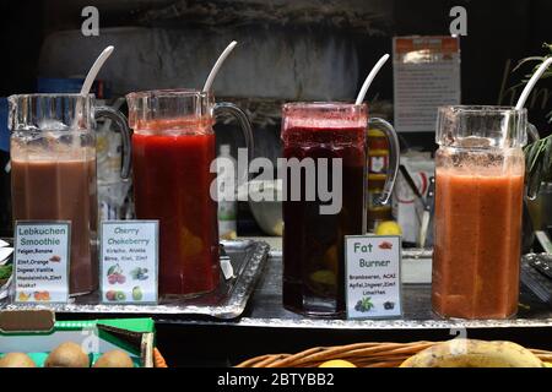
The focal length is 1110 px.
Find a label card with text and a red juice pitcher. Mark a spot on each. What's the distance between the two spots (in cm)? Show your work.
Label card with text: at (129, 261), depth ≈ 135.7 cm
Red juice pitcher: at (309, 214), depth ≈ 135.2 cm
Difference in the image plane ≈ 22.8 cm
Depth difference = 135.7 - 135.2 = 0.5 cm
Distance = sqrt(difference in the image plane^2 + depth difference^2) = sqrt(22.8^2 + 0.5^2) = 22.8 cm
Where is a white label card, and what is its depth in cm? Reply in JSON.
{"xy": [373, 276], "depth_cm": 133.2}
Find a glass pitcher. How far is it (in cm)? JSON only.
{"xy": [479, 211], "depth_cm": 131.8}
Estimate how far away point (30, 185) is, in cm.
137.4
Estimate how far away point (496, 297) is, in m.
1.331
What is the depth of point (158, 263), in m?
1.378
